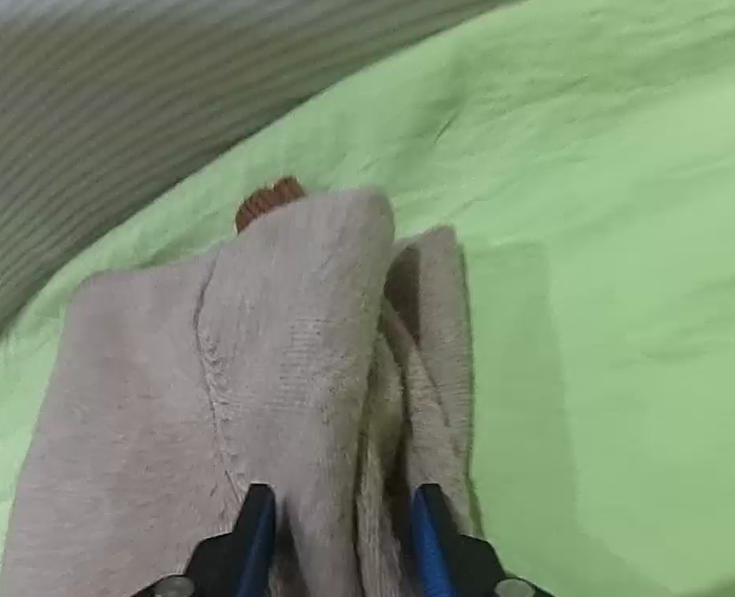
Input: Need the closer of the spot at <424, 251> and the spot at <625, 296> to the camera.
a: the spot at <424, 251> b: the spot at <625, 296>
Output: b: the spot at <625, 296>
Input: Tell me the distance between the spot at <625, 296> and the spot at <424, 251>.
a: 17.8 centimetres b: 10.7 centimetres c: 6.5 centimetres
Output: c: 6.5 centimetres
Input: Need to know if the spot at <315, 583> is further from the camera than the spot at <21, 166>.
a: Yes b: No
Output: b: No
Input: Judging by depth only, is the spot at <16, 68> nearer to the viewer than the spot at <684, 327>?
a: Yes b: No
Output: b: No
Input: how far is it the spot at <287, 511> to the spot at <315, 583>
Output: 1.8 centimetres
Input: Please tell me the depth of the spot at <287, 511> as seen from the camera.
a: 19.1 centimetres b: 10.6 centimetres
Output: b: 10.6 centimetres
